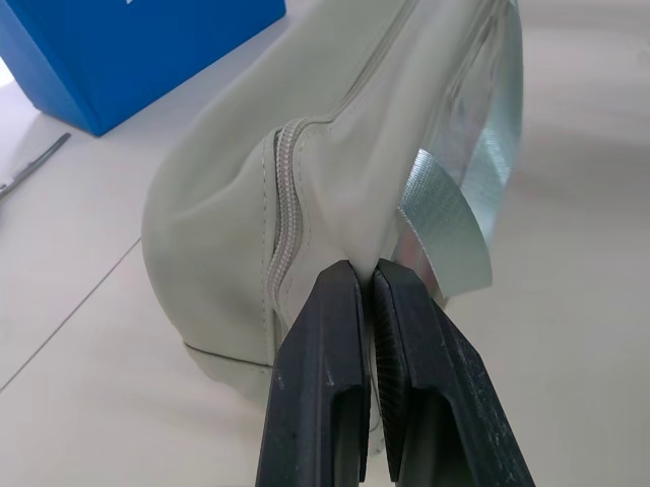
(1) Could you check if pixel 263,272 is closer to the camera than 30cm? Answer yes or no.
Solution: Yes
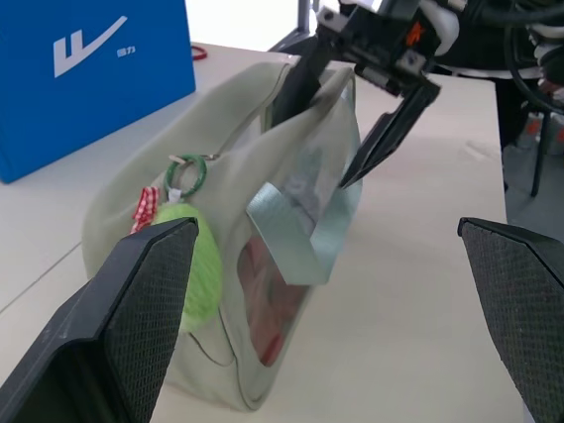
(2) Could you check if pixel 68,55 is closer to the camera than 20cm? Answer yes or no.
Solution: No
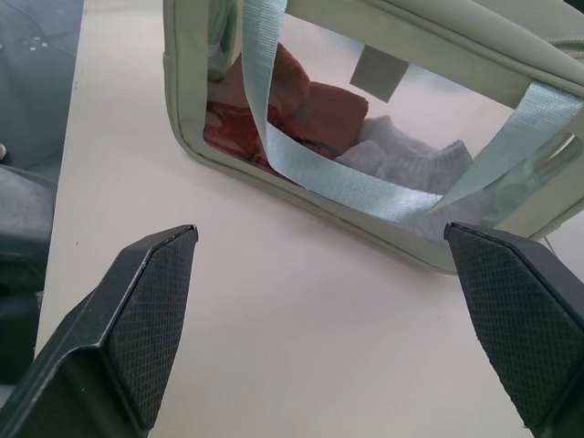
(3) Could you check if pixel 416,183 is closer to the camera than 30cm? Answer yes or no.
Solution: Yes
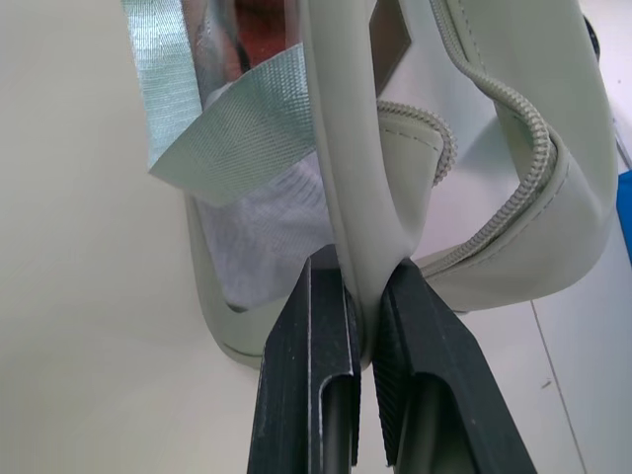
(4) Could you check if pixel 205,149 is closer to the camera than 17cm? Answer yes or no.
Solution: Yes
